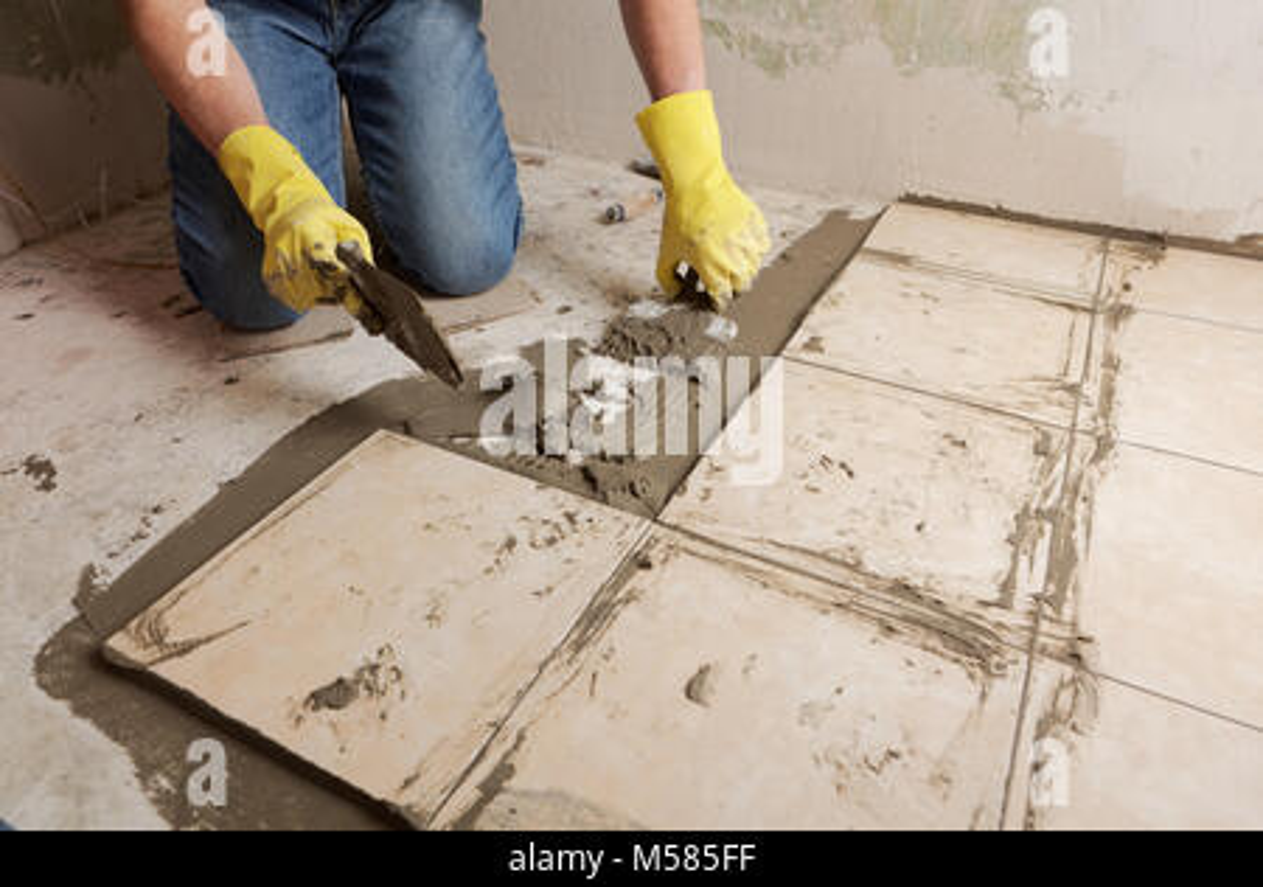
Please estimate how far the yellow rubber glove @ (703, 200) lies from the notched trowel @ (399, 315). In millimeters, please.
Roughly 330 millimeters in a straight line.
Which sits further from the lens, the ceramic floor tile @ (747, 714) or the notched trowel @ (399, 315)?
The notched trowel sits farther back.
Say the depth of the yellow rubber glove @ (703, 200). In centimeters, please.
Estimated at 99.9 centimeters.
